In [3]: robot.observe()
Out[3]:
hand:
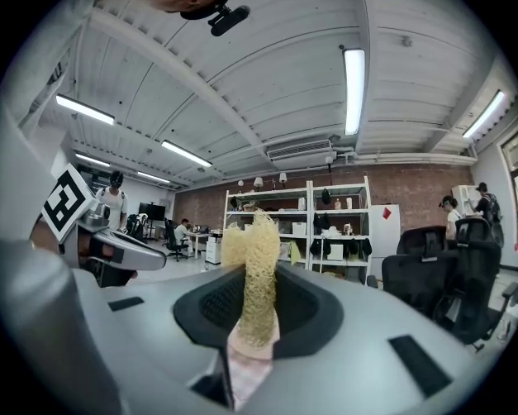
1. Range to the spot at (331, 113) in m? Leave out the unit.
1.45
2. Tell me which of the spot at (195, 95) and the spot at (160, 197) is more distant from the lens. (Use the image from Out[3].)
spot at (160, 197)
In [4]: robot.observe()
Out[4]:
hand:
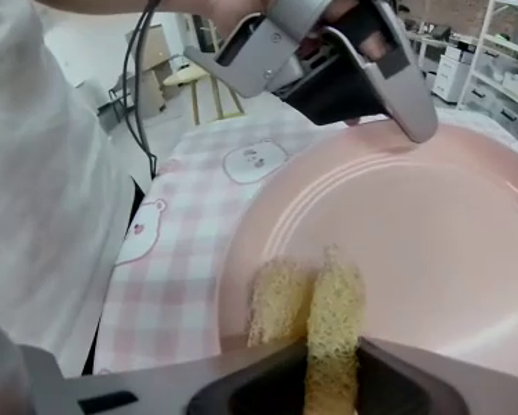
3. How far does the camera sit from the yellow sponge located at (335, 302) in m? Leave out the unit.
0.08
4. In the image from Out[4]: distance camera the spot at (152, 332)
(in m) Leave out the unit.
0.15
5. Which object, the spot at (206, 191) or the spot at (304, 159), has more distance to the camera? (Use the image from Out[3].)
spot at (206, 191)
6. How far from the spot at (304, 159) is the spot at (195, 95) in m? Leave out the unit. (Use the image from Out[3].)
2.23
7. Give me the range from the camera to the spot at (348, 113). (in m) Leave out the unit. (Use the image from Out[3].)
1.05
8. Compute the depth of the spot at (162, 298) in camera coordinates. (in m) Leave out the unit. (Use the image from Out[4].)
0.16
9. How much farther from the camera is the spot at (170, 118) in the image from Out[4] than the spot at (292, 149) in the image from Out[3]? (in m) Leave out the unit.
0.52
